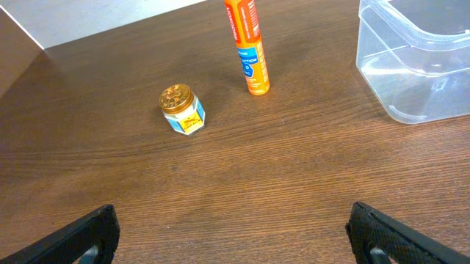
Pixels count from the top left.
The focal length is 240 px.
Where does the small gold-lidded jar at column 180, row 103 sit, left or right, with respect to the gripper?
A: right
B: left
B
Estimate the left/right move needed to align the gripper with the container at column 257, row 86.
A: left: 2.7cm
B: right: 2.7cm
B
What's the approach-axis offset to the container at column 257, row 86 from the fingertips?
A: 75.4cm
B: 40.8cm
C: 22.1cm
C
